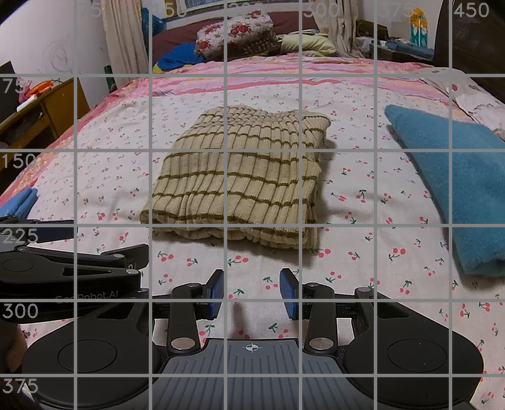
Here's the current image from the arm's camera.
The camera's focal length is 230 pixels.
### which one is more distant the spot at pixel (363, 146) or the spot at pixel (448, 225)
It would be the spot at pixel (363, 146).

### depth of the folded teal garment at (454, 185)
It's roughly 18.1 cm from the lens.

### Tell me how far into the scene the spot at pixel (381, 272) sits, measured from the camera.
The spot at pixel (381, 272) sits about 19.0 cm away.

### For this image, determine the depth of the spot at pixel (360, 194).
Approximately 25.2 cm.

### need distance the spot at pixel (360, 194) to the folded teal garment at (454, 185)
Somewhere around 11.5 cm.

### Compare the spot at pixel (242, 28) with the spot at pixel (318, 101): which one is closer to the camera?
The spot at pixel (318, 101) is the nearer one.

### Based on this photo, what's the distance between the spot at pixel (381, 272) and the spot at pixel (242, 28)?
About 177.6 cm apart.

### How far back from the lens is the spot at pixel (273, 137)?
I'd say 25.0 cm.

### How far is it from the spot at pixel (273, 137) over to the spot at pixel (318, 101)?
Just about 29.5 cm.

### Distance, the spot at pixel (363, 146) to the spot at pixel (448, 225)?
About 18.7 cm.

